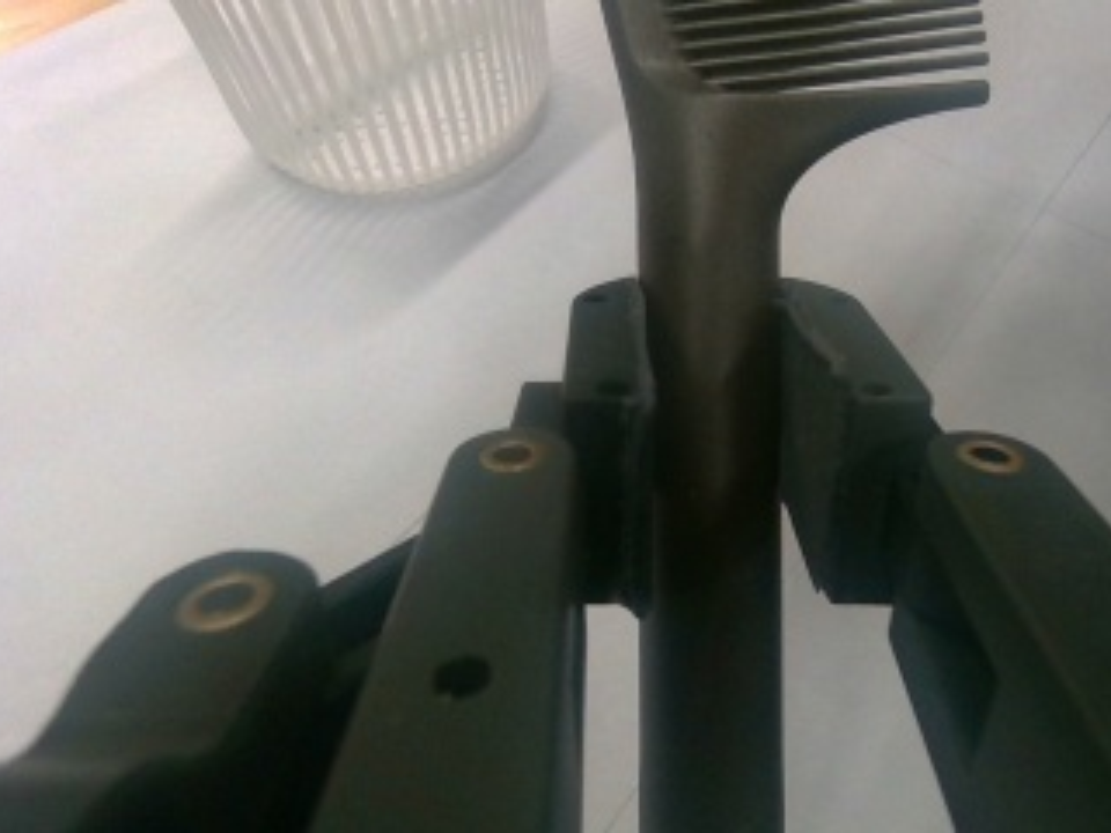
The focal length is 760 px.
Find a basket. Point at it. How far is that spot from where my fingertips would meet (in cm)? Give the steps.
Where the fingertips would meet: pixel (693, 384), depth ≈ 10.8 cm
Basket: pixel (376, 88), depth ≈ 24.1 cm
Ahead = object depth − fingertip depth = 24.1 − 10.8 = 13.3 cm
Right of the fingertips ≈ -9.6 cm
Down from the fingertips ≈ -10.1 cm
Distance = √(ahead² + right² + down²) = √(13.3² + (-9.6)² + (-10.1)²) = 19.3 cm
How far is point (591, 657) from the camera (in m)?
0.198
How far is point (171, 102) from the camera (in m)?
0.311
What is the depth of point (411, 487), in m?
0.223
